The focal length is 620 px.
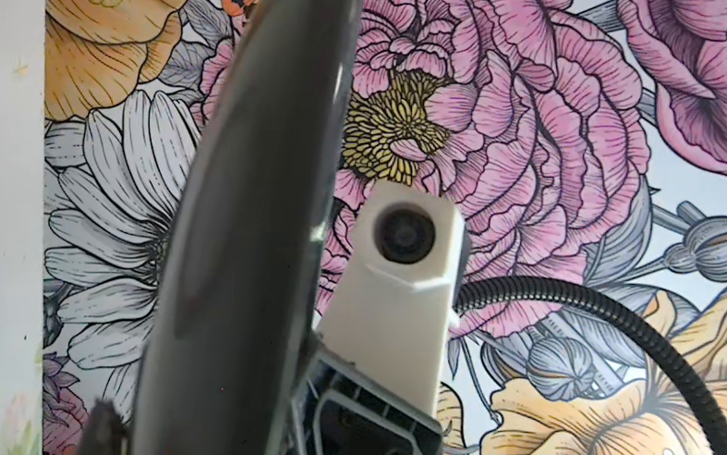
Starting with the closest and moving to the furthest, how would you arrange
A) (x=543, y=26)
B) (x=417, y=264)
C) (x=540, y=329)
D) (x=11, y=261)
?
(x=417, y=264) < (x=11, y=261) < (x=543, y=26) < (x=540, y=329)

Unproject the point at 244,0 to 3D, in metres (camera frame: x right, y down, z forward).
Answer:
(-0.102, -0.190, 0.542)

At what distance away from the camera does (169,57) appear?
1.809 ft

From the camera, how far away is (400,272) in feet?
0.822

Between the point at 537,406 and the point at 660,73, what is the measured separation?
277 millimetres

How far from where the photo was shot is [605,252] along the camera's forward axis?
61.5cm

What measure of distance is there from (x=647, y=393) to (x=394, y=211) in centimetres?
45.1

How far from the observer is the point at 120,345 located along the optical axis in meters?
0.624

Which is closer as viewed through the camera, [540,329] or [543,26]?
[543,26]

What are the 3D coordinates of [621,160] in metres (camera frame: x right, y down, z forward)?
(0.193, -0.058, 0.595)

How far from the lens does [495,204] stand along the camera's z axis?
1.973 ft

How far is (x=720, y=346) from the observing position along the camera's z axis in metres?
0.639

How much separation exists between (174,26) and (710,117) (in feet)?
1.419

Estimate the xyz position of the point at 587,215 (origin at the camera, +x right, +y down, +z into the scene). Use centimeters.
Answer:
(16.9, -1.8, 60.6)

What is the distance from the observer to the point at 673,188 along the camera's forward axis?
0.603m

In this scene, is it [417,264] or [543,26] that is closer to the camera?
[417,264]

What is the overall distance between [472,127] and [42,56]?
0.372 m

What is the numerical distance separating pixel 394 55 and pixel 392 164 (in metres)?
0.090

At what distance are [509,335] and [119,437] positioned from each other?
1.880 feet

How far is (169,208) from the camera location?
1.934ft

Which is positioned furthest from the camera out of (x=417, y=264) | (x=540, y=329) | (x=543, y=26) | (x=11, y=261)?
(x=540, y=329)

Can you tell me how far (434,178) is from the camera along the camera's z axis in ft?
1.946
